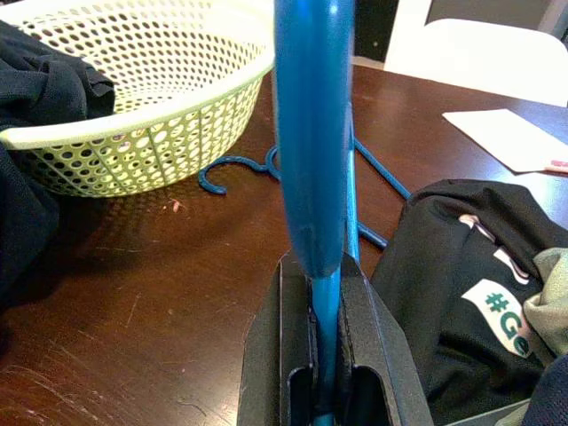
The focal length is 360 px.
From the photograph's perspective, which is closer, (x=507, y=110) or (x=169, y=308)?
(x=169, y=308)

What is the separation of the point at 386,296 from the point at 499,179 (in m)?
0.204

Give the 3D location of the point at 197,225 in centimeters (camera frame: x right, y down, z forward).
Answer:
(-6.6, 1.7, 28.1)

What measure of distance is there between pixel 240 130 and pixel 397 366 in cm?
27.2

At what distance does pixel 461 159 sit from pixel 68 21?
0.435m

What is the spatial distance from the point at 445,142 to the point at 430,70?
0.350 m

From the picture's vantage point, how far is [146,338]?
20.8cm

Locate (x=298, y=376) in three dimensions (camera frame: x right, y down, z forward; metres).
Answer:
(0.003, 0.031, 0.064)

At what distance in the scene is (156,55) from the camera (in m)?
0.427

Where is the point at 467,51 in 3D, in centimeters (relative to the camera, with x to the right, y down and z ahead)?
(32.6, -26.9, 64.9)

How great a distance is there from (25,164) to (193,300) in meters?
0.129

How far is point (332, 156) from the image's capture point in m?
0.052

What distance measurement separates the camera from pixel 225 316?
0.730 feet

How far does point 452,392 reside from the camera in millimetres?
179

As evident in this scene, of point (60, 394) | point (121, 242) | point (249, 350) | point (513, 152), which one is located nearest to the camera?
point (249, 350)

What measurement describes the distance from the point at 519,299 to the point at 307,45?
22.6 cm

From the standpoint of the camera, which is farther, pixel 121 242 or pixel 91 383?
pixel 121 242

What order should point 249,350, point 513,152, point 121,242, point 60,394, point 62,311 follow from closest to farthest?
point 249,350 → point 60,394 → point 62,311 → point 121,242 → point 513,152

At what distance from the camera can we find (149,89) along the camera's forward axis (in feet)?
1.390

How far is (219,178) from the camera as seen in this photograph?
325 millimetres

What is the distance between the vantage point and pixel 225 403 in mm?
184

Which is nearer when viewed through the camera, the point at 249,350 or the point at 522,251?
the point at 249,350

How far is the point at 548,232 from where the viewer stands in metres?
0.260
